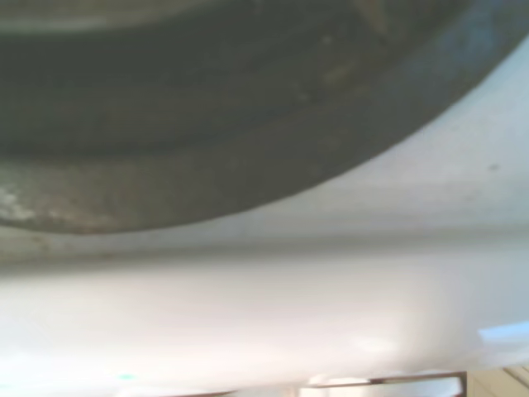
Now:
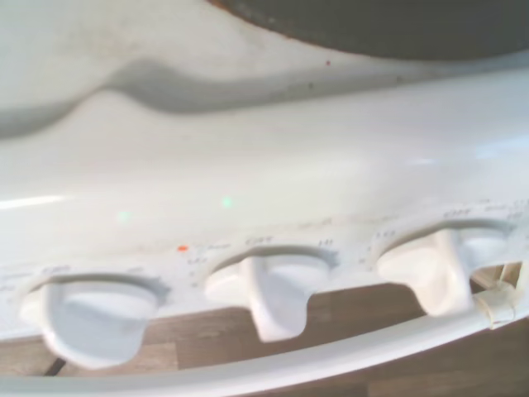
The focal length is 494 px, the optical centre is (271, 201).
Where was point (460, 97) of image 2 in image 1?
[40, 307]
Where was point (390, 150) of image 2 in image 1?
out of view
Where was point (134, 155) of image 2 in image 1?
out of view
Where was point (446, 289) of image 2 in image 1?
out of view
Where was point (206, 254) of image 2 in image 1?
out of view
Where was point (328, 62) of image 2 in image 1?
out of view
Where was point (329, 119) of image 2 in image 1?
out of view
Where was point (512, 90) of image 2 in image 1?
[125, 301]
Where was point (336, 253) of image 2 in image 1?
out of view
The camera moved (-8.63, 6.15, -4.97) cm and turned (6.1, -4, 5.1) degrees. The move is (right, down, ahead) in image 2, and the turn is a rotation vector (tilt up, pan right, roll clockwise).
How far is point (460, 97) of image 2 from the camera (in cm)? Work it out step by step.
Same point in image 1: (40, 307)
Lens distortion: small
Corrected for the turn = (40, 307) rotated by (-6.1, 4, -5.1) degrees = (87, 378)
Parallax in x = 87 − 460 = -373 px
Pixels from centre = 87 − 271 = -184 px
Depth = (focal length × move right − pixels from centre × move ahead) ÷ parallax = (494 × (-8.63) − (-184) × (-4.97)) ÷ (-373) = (-4263.22 − 914.48) ÷ (-373) = -5177.7 ÷ (-373) = 13.9 cm
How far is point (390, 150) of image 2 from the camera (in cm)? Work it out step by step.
Same point in image 1: out of view, so can't triangulate
Depth by eye ≈ 14.1 cm
